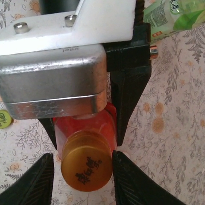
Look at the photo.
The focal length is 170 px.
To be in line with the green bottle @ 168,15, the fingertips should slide 0.12 metres to the right.
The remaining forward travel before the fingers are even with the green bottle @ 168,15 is 0.19 metres.
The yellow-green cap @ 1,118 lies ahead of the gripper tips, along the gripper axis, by 0.15 metres.
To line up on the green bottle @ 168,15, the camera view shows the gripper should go up.
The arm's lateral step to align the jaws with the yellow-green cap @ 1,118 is 0.12 metres to the left.
